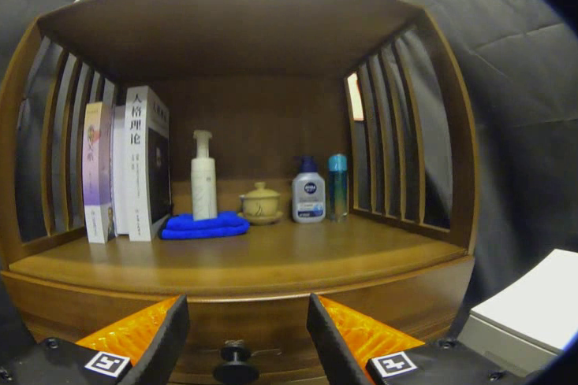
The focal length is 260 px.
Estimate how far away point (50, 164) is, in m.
0.284
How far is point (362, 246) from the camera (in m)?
0.300
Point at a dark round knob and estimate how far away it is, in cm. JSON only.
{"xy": [235, 364], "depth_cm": 15.7}
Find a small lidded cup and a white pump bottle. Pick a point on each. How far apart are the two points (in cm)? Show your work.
Small lidded cup: pixel (261, 203), depth ≈ 45.3 cm
White pump bottle: pixel (203, 179), depth ≈ 43.2 cm
Difference in the image plane ≈ 10.8 cm
Depth difference = 45.3 - 43.2 = 2.1 cm
Distance = √(difference in the image plane² + depth difference²) = √(10.8² + 2.1²) = 11.0 cm
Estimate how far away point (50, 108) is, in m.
0.267
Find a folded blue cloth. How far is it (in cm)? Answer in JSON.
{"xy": [205, 225], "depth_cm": 38.2}
